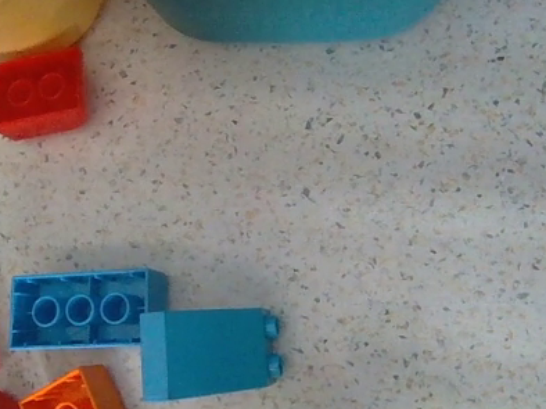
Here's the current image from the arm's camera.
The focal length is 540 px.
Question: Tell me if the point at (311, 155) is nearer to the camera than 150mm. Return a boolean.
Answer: false

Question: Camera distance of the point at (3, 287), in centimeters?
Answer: I'd estimate 26.0cm.

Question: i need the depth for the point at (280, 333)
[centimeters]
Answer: Estimated at 22.9cm.

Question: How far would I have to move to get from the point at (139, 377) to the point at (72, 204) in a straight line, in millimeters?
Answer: Around 89mm.

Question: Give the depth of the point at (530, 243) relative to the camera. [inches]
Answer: That's 8.6in.

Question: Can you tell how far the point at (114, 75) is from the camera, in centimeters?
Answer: It's 27.5cm away.

